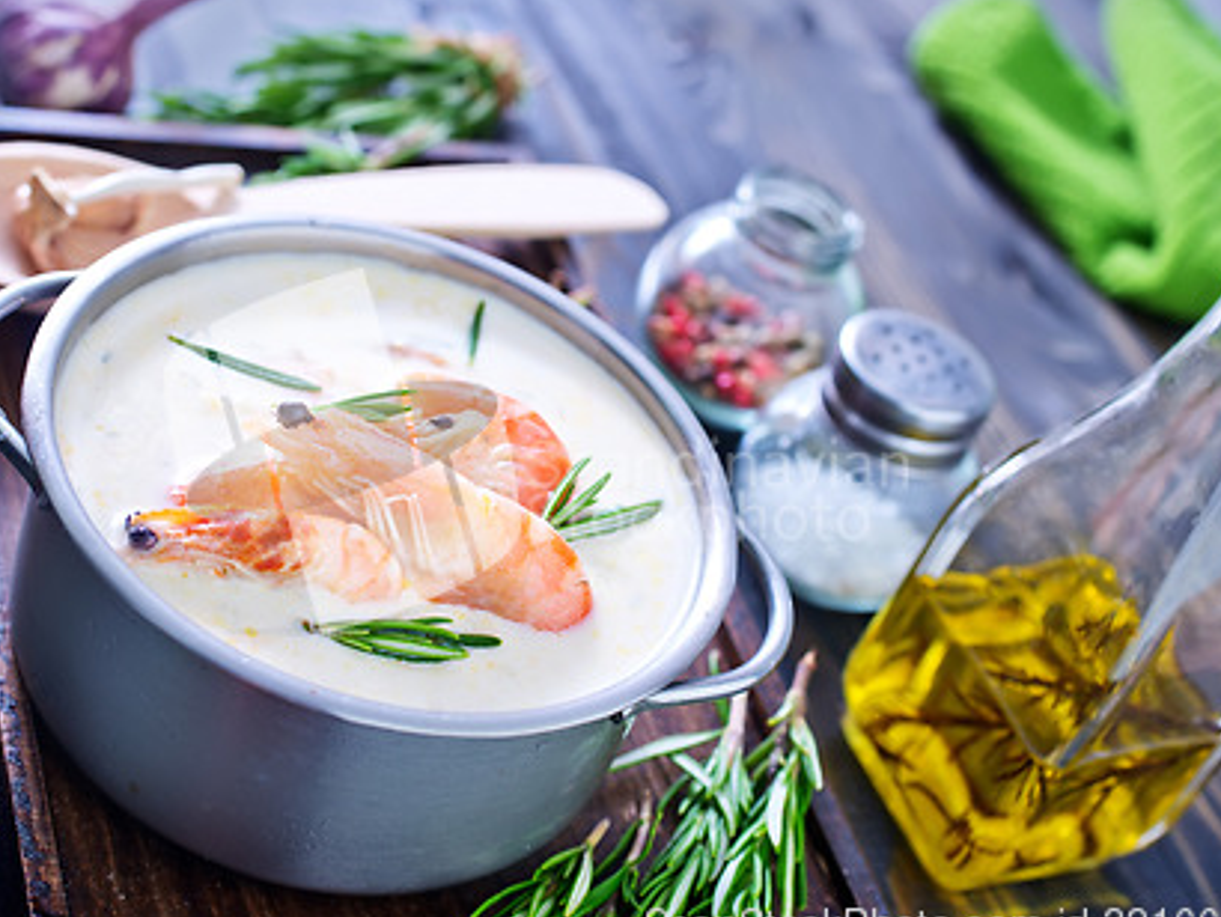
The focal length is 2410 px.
Of the metal jar lid located at <906, 385> and the metal pot located at <287, 727>, the lower depth value goes to the metal pot.
Between the wooden spoon located at <394, 195> and the shrimp located at <433, 519>, the greater distance from the camera belongs to the wooden spoon.
The camera depth at the salt shaker located at <865, 457> is 64.2 cm.
In camera coordinates, pixel <114, 748> has a depth of 51.7 cm.
In camera coordinates, pixel <266, 772> has a depth of 49.9 cm.
